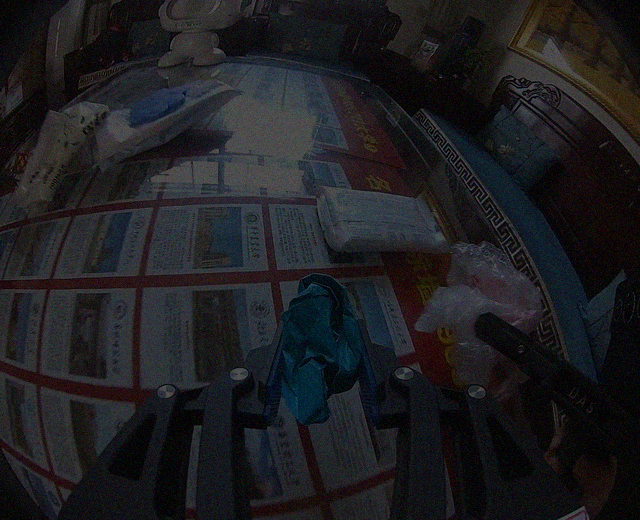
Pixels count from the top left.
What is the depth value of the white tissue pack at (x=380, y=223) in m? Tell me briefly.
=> 0.214 m or so.
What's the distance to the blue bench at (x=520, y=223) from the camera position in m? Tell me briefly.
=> Approximately 0.634 m.
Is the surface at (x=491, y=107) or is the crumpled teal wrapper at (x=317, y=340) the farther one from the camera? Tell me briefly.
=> The surface at (x=491, y=107) is farther.
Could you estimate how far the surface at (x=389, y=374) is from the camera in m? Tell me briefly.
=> Around 0.079 m.
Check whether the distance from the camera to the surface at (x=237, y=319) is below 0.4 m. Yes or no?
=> yes
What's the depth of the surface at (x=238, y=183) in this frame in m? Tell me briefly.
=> Around 0.223 m.
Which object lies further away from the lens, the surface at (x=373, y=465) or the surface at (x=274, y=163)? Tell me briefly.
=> The surface at (x=274, y=163) sits farther back.
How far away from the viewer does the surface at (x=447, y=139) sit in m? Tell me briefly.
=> The surface at (x=447, y=139) sits about 0.850 m away.
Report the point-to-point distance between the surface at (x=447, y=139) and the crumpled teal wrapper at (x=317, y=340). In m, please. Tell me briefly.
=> Around 1.096 m, point to point.
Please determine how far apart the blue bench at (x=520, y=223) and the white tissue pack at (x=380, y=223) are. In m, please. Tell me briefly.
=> 0.765 m
